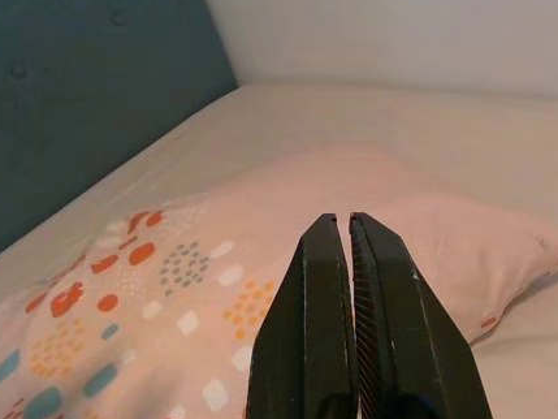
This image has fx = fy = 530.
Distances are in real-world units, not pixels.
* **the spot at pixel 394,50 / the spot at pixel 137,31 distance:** 494 mm.
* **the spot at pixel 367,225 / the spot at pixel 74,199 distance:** 958 mm.
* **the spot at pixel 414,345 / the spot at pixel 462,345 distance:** 7 mm.
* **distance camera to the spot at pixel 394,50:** 863 mm.
